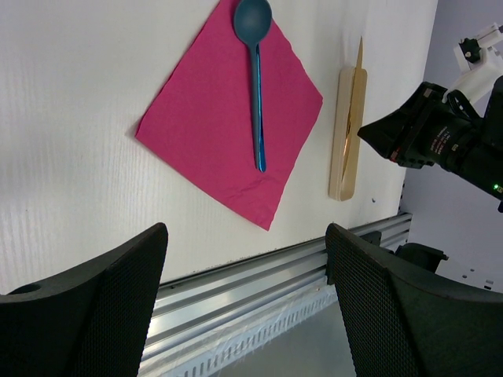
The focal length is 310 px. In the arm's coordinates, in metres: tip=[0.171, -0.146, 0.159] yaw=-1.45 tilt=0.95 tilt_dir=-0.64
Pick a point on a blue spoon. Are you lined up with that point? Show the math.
Blue spoon: at (254, 13)
Going straight down, the gripper lands at: (120, 179)
Offset right in the picture ≈ 0.136 m
Offset up in the picture ≈ 0.146 m
Picture right, in the arm's axes = (cos(yaw), sin(yaw)) = (cos(-1.45), sin(-1.45)) = (0.121, -0.993)
Picture up, in the arm's axes = (-sin(yaw), cos(yaw)) = (0.993, 0.121)
Move = offset right × picture right + offset up × picture up = 0.136 × (0.121, -0.993) + 0.146 × (0.993, 0.121) = (0.161, -0.117) m
Goal = tip + move = (0.171, -0.146) + (0.161, -0.117) = (0.332, -0.263) m
Length of the move = √(0.161² + (-0.117)²) = 0.199 m
Lined up (within 0.02 m)? 0.199 ≥ 0.02, so no
